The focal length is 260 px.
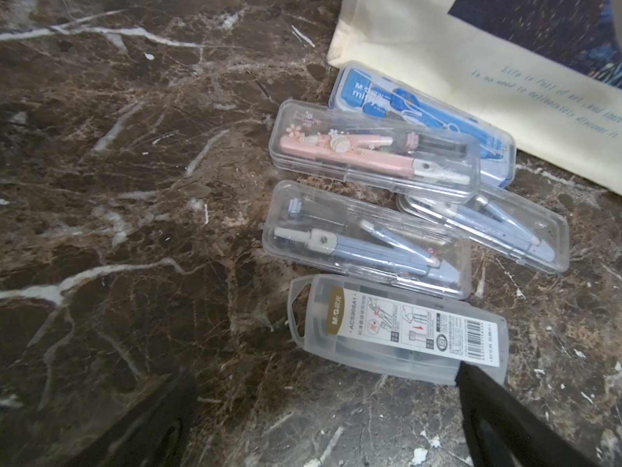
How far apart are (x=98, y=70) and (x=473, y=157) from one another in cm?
25.6

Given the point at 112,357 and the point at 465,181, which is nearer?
the point at 112,357

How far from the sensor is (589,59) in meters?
0.160

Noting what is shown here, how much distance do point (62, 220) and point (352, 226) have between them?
0.164m

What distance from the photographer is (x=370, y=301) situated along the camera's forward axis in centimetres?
14.9

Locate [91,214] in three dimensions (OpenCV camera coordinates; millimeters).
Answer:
(-124, -10, 156)

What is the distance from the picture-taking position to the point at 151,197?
164 millimetres

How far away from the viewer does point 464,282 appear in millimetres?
178

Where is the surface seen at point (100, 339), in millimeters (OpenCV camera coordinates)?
(-107, 51, 140)

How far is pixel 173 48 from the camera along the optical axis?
0.197 metres

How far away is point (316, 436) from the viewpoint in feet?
0.467

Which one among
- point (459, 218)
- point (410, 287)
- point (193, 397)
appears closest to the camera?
point (193, 397)

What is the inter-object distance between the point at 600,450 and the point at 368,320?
0.618 feet

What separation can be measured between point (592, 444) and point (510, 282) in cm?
10.9

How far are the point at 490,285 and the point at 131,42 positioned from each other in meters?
0.306

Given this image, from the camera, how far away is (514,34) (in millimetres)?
158

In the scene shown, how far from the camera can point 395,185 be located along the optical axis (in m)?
0.172

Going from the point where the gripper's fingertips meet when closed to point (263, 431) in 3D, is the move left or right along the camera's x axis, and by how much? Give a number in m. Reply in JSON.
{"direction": "left", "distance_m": 0.030}

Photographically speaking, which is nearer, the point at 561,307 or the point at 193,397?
the point at 193,397

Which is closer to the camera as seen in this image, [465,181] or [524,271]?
[465,181]

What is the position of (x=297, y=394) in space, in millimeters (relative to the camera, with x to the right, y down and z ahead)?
(-7, 84, 147)

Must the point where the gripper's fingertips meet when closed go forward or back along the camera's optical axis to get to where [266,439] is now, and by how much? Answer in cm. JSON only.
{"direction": "forward", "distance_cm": 4.3}

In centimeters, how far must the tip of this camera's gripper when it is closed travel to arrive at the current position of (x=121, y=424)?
6.0

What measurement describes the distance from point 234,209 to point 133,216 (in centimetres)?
5.6

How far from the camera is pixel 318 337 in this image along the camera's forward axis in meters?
0.140

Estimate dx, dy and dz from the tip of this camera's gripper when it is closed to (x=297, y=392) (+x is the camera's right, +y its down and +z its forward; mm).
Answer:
(-13, 33, 52)

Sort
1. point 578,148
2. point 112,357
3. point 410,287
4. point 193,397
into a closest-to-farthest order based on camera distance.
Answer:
point 193,397 < point 112,357 < point 410,287 < point 578,148
